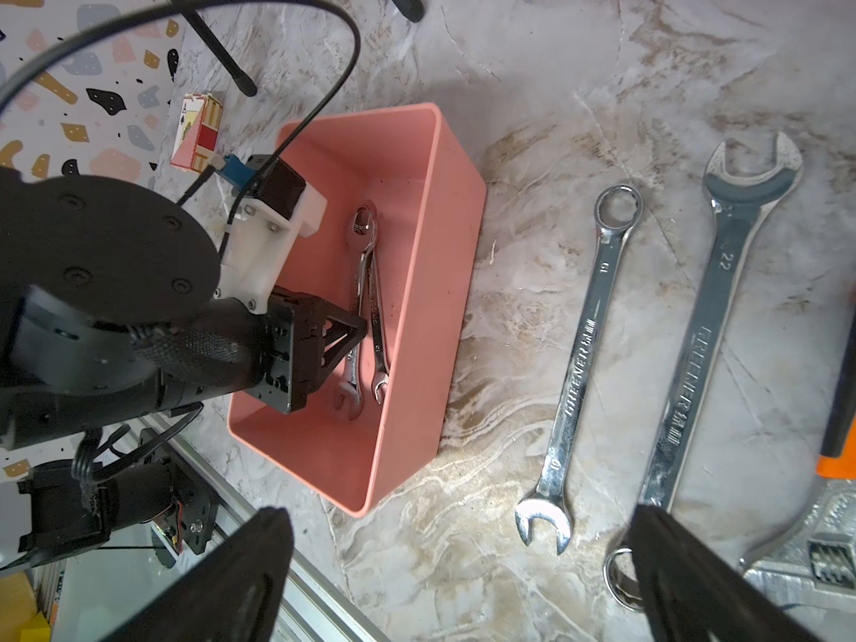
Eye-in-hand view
Where is the salmon-pink storage box at (x=390, y=157) left-right relative to the gripper fingers, and how far in cm? 5.9 left
tool tip to the thin silver wrench at (x=361, y=232), distance please
Report lengths in cm. Number only. 27.8
By how much should the gripper move forward to bring its tips level with the salmon-pink storage box at (x=390, y=157) in cm? Number only. 24.1
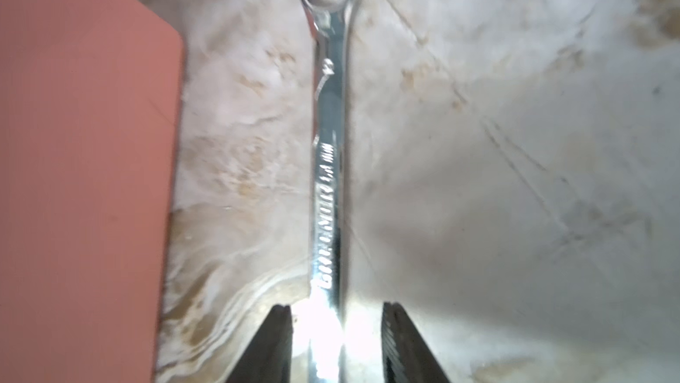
Where is the thin silver wrench at (x=328, y=19) left-right relative to the gripper fingers, and how far in cm? 0.6 left
By how much should the gripper move forward to bring its tips level with the thin silver wrench at (x=328, y=19) in cm? Number only. 8.4
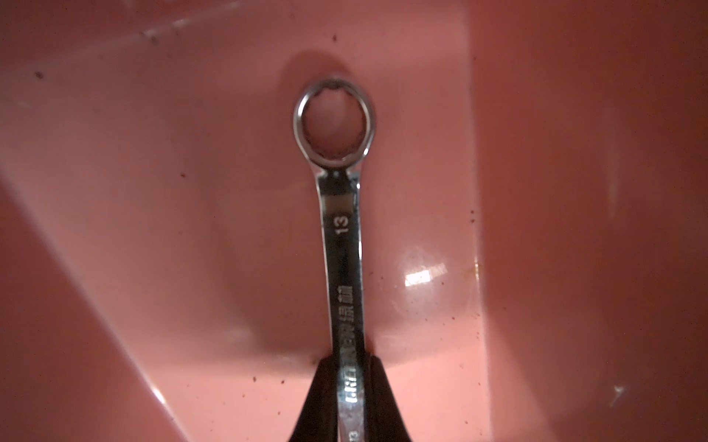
Where is the slim wrench at (x=337, y=174) left-right relative to the gripper fingers, and how far in cm? 0.4 left
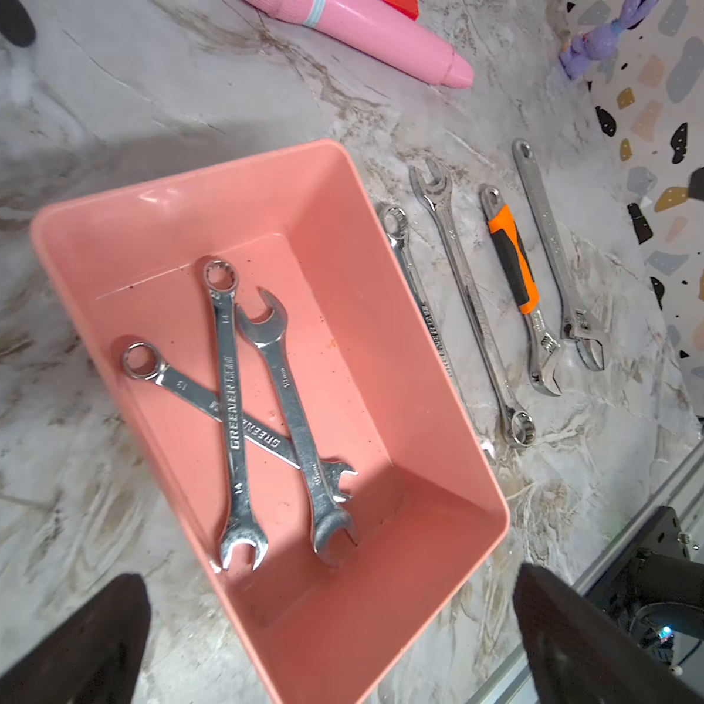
Where is the big wrench at (x=243, y=531) left-right relative to the gripper fingers, and how far in cm? 5.3 left
